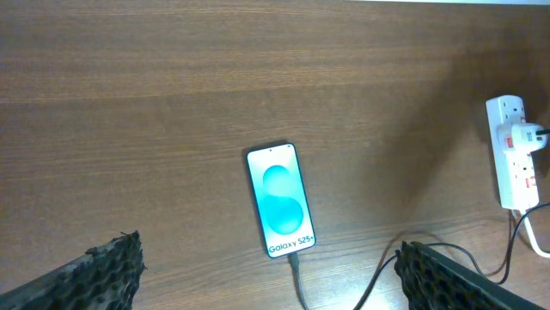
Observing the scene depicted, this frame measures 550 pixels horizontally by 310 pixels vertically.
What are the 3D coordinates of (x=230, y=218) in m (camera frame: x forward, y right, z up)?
(0.402, -0.065, -0.089)

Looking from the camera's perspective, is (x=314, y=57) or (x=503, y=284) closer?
(x=314, y=57)

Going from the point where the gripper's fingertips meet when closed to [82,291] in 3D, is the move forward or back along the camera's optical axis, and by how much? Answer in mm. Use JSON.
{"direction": "back", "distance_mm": 26}

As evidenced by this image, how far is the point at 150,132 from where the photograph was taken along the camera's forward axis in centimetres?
38.8

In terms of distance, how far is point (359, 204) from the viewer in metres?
0.45

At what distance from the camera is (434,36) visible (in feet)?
1.69

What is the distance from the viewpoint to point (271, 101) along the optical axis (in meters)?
0.43

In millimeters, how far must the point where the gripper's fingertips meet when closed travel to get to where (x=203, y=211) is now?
319

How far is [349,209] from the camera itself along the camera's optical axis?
444mm

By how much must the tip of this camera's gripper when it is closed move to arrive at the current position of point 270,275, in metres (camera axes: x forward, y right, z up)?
(0.311, -0.007, -0.141)

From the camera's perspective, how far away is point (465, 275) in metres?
0.07

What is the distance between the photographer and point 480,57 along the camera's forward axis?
53.8cm

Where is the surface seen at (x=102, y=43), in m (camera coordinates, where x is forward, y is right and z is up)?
(0.384, -0.241, 0.156)

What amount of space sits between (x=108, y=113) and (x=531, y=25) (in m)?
0.81

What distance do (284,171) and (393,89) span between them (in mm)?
247

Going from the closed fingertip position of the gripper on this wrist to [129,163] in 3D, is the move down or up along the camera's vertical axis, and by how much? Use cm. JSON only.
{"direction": "up", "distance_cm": 2.4}

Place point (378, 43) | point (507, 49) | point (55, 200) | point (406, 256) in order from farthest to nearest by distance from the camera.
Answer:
1. point (507, 49)
2. point (378, 43)
3. point (55, 200)
4. point (406, 256)

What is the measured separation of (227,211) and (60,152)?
9.09 inches

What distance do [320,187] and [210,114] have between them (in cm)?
20.1

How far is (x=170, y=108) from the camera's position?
397 millimetres

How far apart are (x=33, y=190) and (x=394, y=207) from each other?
0.52 meters

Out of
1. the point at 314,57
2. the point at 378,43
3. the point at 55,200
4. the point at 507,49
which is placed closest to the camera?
the point at 55,200

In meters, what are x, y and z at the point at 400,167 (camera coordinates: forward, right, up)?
(0.474, 0.213, -0.019)

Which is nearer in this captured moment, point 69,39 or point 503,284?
point 69,39

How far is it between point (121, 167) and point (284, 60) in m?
0.28

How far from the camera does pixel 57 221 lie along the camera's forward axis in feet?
1.16
